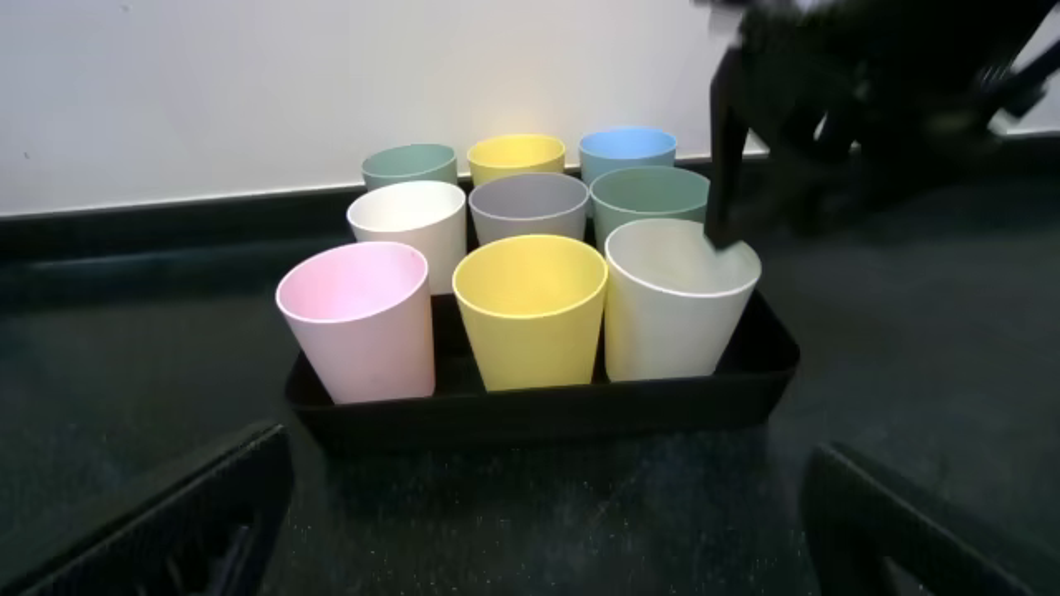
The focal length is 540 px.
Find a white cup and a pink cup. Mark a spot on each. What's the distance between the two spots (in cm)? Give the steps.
White cup: at (679, 307), depth ≈ 23.2 cm
Pink cup: at (355, 292), depth ≈ 28.0 cm
Offset in the image plane ≈ 15.5 cm
Depth offset = 28.0 - 23.2 = 4.8 cm
Total distance = √(offset in the image plane² + depth offset²) = √(15.5² + 4.8²) = 16.2 cm
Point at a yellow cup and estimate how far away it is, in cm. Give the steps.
Pixel: (532, 278)
Edge pixels: (527, 235), (539, 385)
Span in the image = √((539 - 527)² + (385 - 235)²) = 150 px
Real span ≈ 7.8 cm
Depth = focal length · real span / span in the image = 540 · 7.8 / 150 = 28.1 cm
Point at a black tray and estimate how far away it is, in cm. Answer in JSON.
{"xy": [466, 416], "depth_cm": 26.1}
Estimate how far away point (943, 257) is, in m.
0.40
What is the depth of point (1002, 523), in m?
0.23
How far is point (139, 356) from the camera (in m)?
0.38
